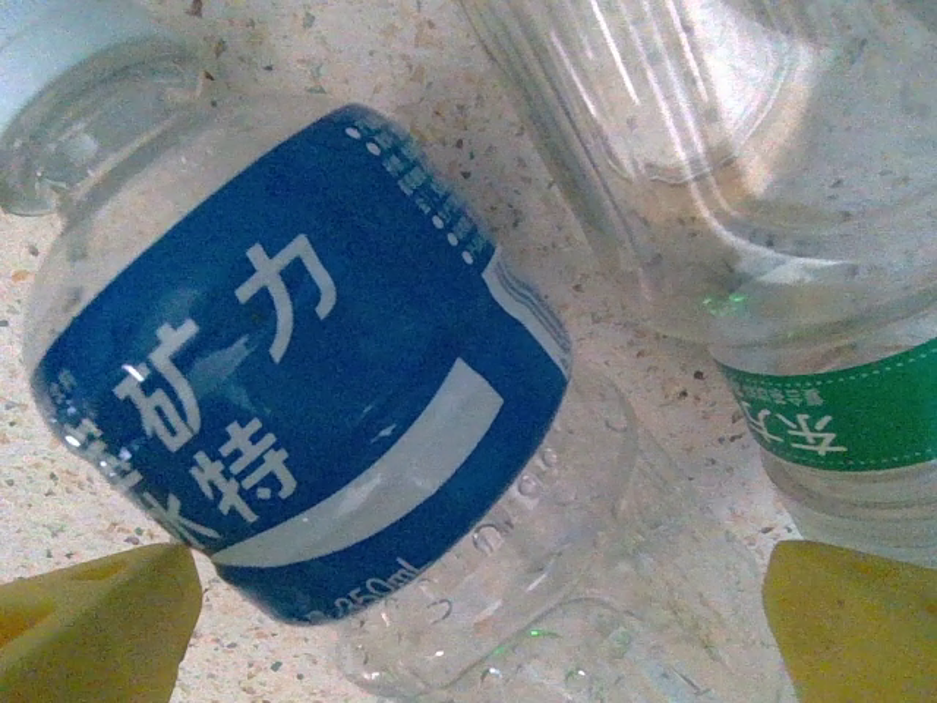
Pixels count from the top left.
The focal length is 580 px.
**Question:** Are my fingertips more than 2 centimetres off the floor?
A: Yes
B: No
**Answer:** A

